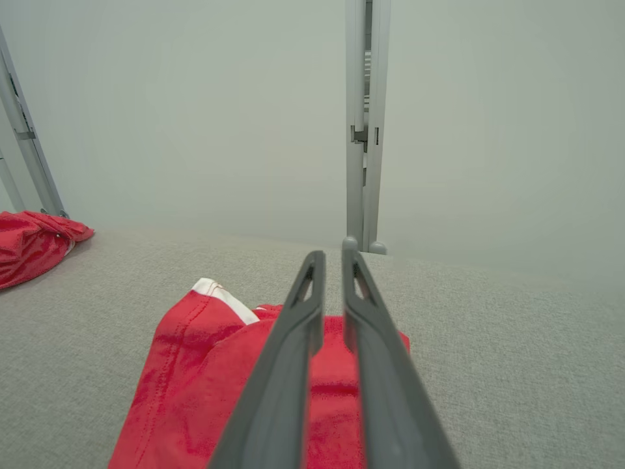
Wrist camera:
**Work out how far the folded red garment at (191, 378) is from the camera's viewpoint.**
0.211 m

**Point (502, 405) and the folded red garment at (191, 378): distance?**
0.220 m

**Please tell me the depth of point (340, 25) as seen from the camera.**
0.603 m

**Calculate the distance from point (71, 61) to point (463, 278).**
1.062 m

**Say the depth of point (502, 405).**
0.227 m

